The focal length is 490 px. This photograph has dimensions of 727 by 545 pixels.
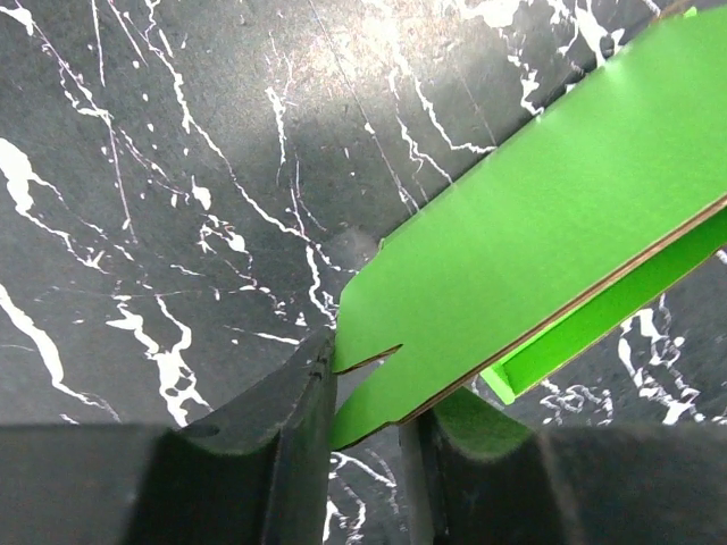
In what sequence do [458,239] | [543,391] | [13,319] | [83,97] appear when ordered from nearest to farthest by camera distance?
[458,239] → [83,97] → [13,319] → [543,391]

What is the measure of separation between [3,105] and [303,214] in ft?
0.372

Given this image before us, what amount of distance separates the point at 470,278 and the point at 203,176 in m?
0.114

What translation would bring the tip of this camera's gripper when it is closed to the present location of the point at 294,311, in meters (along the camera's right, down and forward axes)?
(-0.029, -0.003, 0.059)

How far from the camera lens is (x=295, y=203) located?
0.641 ft

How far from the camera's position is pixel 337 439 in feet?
0.384

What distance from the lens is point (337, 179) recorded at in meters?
0.194

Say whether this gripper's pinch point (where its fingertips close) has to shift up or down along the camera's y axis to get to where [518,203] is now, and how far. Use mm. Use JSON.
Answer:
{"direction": "up", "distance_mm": 40}

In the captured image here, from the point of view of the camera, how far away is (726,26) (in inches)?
5.41

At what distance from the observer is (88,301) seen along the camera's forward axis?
0.200 m

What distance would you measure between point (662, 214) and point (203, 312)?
0.169m

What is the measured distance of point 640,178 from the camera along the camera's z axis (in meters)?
0.111

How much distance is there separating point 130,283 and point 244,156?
7.0 cm

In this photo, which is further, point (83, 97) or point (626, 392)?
point (626, 392)

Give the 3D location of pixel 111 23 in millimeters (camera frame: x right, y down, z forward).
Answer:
(-88, -87, 173)

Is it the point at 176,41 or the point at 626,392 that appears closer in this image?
the point at 176,41

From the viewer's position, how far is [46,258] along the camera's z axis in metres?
0.194

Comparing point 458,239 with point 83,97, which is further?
point 83,97

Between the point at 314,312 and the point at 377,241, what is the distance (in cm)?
4.1

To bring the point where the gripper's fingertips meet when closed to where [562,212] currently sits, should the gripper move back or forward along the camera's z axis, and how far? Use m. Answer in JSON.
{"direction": "back", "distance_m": 0.025}

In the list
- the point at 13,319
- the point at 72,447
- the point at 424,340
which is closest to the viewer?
the point at 72,447

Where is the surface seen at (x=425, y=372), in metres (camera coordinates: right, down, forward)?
(0.013, 0.021, 0.101)

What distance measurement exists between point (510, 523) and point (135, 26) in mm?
194

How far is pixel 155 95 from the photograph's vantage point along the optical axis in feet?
0.592

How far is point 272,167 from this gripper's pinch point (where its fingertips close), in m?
0.081

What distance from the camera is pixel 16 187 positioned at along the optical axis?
0.186m

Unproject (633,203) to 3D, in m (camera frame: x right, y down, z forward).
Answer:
(0.059, -0.015, 0.105)
